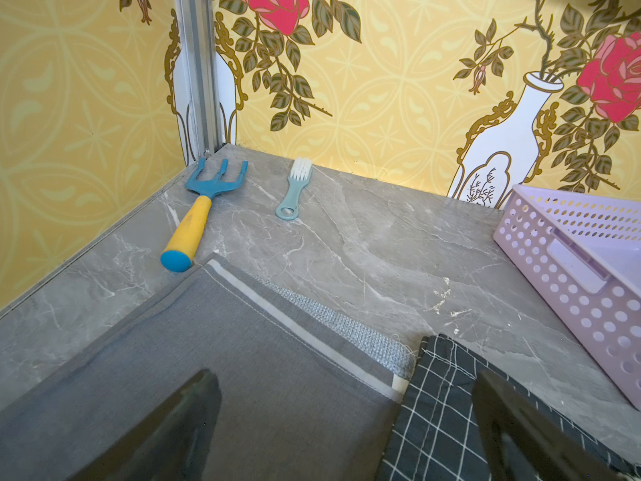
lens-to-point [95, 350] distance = 21.1 cm
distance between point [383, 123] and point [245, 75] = 25.0 cm
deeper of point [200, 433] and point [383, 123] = Point [383, 123]
